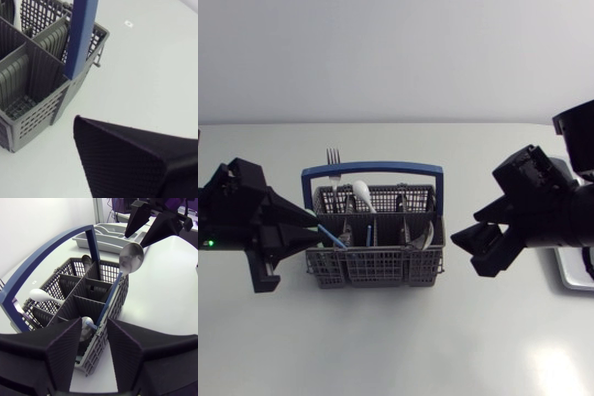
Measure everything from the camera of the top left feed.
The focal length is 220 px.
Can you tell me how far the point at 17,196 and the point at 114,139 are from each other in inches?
8.18

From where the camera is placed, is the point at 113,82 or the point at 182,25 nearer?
the point at 113,82

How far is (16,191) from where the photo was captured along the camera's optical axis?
0.236 m

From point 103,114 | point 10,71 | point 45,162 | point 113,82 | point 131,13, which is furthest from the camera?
point 131,13

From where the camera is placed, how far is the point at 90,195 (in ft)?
0.868

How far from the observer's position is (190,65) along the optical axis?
45.1 cm

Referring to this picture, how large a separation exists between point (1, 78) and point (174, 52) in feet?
1.222

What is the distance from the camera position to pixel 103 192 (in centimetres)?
8.9

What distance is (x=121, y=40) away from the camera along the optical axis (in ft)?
1.364

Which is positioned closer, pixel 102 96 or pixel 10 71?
pixel 10 71

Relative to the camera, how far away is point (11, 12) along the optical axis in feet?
0.915

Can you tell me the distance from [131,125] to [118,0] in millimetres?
309

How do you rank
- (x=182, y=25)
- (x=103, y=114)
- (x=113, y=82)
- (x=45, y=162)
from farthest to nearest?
(x=182, y=25) > (x=113, y=82) > (x=103, y=114) > (x=45, y=162)

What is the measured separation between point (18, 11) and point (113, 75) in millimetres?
186

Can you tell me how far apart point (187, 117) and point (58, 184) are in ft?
0.821

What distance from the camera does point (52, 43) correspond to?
242mm

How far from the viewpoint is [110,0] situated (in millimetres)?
476

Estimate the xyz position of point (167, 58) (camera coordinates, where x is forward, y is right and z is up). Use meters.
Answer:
(0.436, 0.145, 0.076)

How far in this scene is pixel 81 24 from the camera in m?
0.142

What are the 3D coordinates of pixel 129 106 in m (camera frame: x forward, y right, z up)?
(0.348, 0.048, -0.013)

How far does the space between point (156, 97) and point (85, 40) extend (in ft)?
0.811

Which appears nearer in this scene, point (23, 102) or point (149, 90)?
point (23, 102)

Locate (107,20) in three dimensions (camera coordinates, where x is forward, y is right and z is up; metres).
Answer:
(0.435, 0.023, 0.158)
